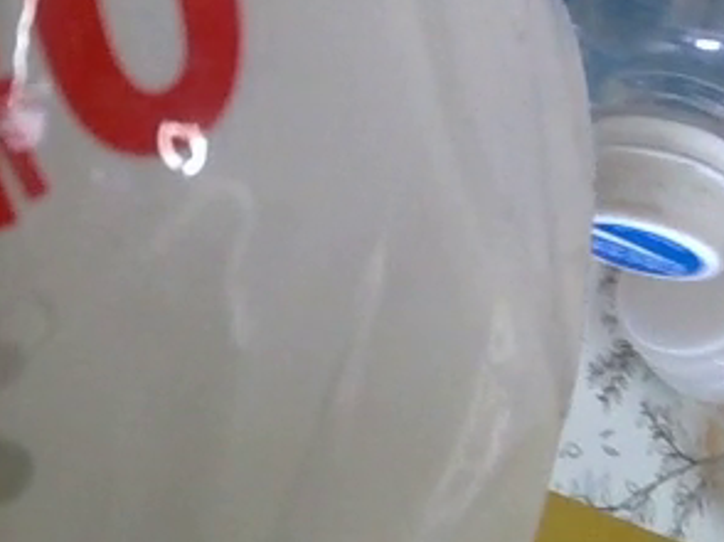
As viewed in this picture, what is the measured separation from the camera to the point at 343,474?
5.7cm

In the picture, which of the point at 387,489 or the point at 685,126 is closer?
the point at 387,489

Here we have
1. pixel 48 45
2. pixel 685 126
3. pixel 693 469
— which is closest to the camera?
pixel 48 45

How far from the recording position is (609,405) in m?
0.24

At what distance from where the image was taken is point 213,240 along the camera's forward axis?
5.2 centimetres

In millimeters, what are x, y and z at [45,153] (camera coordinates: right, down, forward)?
(-16, -6, 46)

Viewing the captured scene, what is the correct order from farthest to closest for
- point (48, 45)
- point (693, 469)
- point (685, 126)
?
1. point (693, 469)
2. point (685, 126)
3. point (48, 45)

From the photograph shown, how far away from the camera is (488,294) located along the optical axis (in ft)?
0.21

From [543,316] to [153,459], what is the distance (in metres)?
0.03

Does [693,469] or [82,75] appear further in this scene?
[693,469]

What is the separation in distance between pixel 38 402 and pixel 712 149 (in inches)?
6.07

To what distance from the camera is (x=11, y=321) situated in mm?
48

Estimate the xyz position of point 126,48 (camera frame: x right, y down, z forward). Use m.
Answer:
(-0.012, -0.011, 0.047)

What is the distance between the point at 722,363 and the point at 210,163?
173 millimetres

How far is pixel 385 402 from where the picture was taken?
0.06 metres

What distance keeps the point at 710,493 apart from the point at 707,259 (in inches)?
4.40

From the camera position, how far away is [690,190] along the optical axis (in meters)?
0.18

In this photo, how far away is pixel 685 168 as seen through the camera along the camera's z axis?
0.582ft

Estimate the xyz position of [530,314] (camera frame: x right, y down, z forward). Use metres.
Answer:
(0.011, 0.003, 0.067)

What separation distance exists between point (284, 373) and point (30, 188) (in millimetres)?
17

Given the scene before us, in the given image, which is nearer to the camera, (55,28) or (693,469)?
(55,28)

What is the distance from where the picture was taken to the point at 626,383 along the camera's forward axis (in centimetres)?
24.3

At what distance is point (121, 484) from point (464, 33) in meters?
0.04
